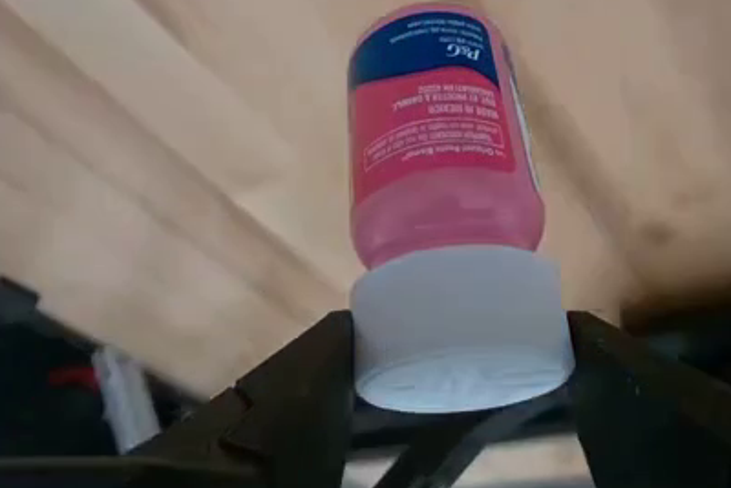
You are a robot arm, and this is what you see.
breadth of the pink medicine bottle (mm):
34
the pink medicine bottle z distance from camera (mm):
87
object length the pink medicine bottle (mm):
78
